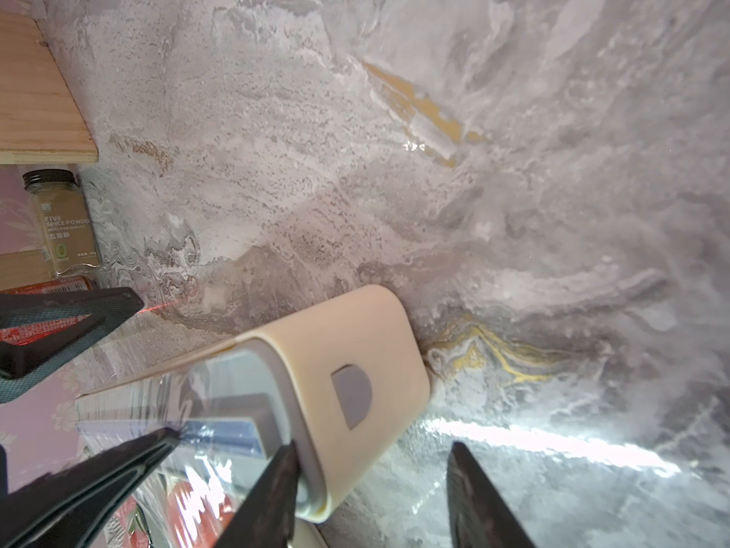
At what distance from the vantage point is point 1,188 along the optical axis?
651 mm

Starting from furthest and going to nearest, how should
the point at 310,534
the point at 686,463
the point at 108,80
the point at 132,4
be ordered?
the point at 108,80
the point at 132,4
the point at 310,534
the point at 686,463

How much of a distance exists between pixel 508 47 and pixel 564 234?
52 mm

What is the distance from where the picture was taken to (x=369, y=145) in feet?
0.44

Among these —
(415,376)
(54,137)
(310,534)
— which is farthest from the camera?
(54,137)

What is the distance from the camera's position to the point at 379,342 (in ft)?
0.39

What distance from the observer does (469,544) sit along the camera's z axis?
2.92 inches

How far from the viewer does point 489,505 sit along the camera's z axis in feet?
0.24

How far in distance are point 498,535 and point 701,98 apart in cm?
9.5

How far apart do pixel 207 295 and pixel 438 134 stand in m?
0.20

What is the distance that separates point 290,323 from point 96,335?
0.406ft

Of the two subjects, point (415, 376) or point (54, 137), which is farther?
point (54, 137)

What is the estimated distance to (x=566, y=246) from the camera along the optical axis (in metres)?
0.10

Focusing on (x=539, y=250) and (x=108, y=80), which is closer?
(x=539, y=250)

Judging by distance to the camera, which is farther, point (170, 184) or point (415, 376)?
point (170, 184)

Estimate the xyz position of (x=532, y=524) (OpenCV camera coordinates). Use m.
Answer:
(0.058, 0.081, 0.122)

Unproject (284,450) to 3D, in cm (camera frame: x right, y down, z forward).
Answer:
(-2.1, 4.2, 9.0)

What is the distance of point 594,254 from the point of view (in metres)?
0.09

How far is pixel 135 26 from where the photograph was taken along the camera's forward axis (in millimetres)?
236

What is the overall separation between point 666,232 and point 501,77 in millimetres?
57

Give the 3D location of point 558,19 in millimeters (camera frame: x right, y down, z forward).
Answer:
(50, -61, 88)

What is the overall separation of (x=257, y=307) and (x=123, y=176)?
8.01 inches

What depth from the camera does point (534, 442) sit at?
0.380 feet
